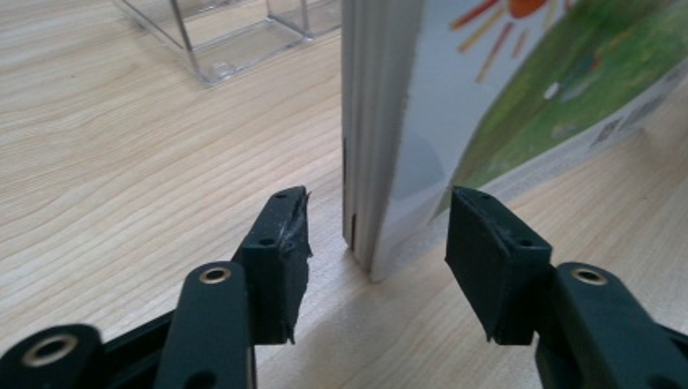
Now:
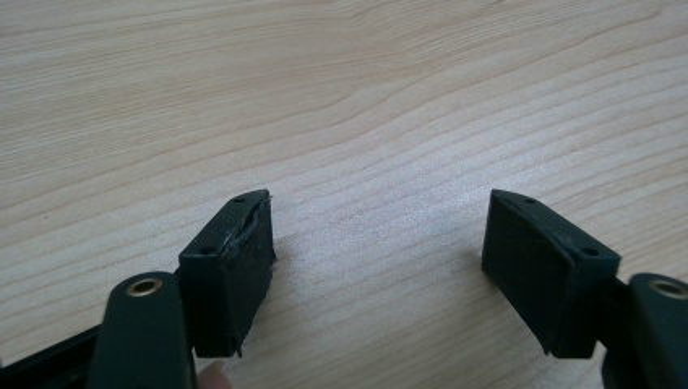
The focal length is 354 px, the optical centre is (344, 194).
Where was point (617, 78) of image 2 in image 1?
[294, 131]
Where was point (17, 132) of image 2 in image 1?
out of view
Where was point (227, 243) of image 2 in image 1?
on the gripper
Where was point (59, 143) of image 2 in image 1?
out of view
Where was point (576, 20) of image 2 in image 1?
[271, 92]
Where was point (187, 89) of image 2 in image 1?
out of view
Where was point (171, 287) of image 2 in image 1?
on the gripper
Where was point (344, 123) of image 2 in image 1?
[51, 223]
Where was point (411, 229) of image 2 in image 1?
[95, 299]
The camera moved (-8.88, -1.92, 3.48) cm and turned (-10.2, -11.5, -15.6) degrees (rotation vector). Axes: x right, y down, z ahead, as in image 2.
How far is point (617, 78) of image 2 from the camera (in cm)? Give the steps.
Same point in image 1: (294, 131)
Lens distortion: small
Without the rotation = (294, 131) rotated by (10.2, 11.5, 15.6) degrees = (393, 62)
Disparity in x = 393 - 617 = -224 px
Pixels from centre = 393 - 344 = 49 px
Depth = (focal length * move right - pixels from centre * move ahead) / disparity = (354 * (-8.88) - 49 * 3.48) / (-224) = (-3143.52 - 170.52) / (-224) = -3314.04 / (-224) = 14.8 cm
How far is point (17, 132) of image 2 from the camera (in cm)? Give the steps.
Same point in image 1: out of view, so can't triangulate
Depth ~ 13.3 cm
